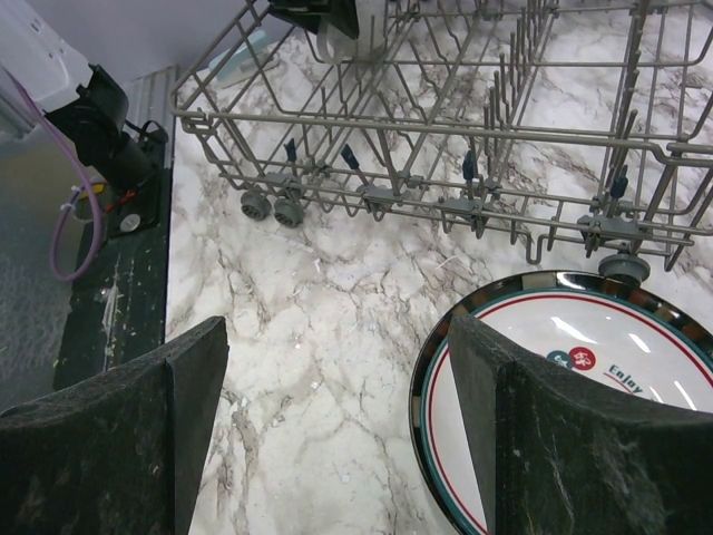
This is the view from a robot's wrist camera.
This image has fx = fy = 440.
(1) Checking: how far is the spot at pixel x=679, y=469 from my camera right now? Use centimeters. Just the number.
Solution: 5.0
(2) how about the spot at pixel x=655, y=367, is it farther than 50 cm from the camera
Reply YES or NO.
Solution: NO
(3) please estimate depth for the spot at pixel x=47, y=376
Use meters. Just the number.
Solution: 0.465
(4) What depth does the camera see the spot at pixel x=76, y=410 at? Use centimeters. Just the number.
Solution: 7.3
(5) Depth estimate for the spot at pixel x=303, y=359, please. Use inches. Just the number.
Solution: 15.9
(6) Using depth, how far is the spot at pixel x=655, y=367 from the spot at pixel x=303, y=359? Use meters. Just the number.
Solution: 0.278
